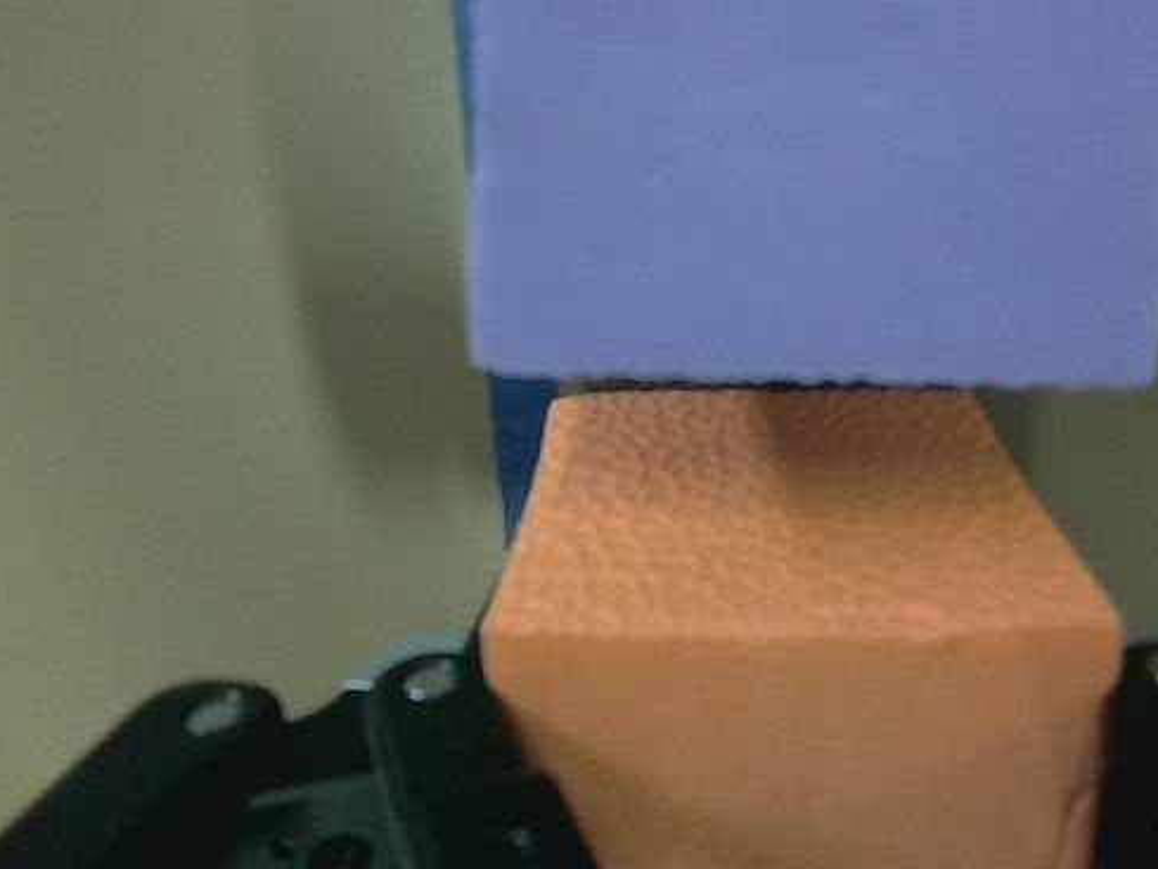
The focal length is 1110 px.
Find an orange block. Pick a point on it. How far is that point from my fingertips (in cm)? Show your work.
Where the fingertips would meet: pixel (771, 566), depth ≈ 15.9 cm
Orange block: pixel (796, 633), depth ≈ 9.7 cm
Ahead = object depth − fingertip depth = 9.7 − 15.9 = -6.2 cm
Right of the fingertips ≈ -0.2 cm
Down from the fingertips ≈ -0.9 cm
Distance = √(ahead² + right² + down²) = √((-6.2)² + (-0.2)² + (-0.9)²) = 6.3 cm
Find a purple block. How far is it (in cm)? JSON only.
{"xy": [844, 5], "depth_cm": 8.6}
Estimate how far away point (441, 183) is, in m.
0.154
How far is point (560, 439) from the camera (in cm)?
13.3
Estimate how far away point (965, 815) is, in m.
0.100
